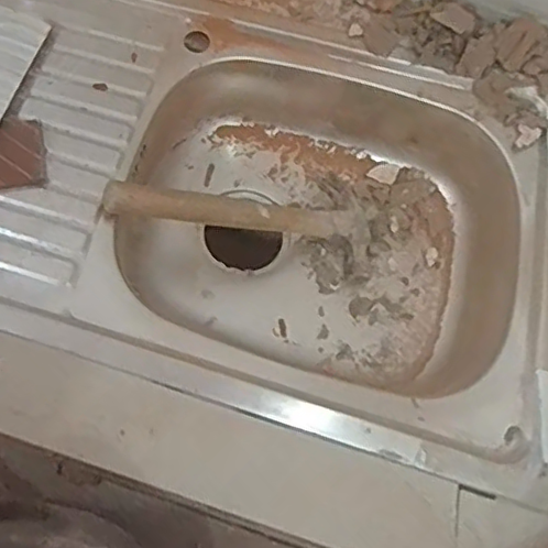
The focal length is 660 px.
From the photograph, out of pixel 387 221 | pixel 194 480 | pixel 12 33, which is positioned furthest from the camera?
pixel 387 221

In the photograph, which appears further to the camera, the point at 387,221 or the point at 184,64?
the point at 387,221

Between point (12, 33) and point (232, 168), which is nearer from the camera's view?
point (12, 33)

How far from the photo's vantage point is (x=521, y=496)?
2.037 ft

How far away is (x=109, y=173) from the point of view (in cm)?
68.6

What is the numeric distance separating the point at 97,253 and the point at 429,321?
39.0 centimetres

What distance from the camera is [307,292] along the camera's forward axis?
0.803 metres

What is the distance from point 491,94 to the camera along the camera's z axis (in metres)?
0.772

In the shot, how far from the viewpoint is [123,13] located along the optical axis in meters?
0.750

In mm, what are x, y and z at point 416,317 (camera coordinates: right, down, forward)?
(160, 46, 805)

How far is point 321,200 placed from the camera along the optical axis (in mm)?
835

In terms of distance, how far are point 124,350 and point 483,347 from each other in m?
0.359

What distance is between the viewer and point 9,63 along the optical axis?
2.249ft

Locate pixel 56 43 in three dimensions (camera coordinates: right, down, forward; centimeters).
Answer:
(-25.9, -27.5, 73.2)

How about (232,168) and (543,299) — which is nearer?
(543,299)

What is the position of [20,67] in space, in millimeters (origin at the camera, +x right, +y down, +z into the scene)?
(-286, -232, 689)

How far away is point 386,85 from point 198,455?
469 mm

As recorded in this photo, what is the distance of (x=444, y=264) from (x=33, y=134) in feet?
1.659

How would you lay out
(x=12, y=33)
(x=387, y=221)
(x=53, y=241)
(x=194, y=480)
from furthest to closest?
1. (x=387, y=221)
2. (x=12, y=33)
3. (x=53, y=241)
4. (x=194, y=480)

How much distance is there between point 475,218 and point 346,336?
0.211 metres

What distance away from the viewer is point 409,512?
60.8cm

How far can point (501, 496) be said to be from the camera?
0.619 metres

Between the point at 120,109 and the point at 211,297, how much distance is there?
0.244 m
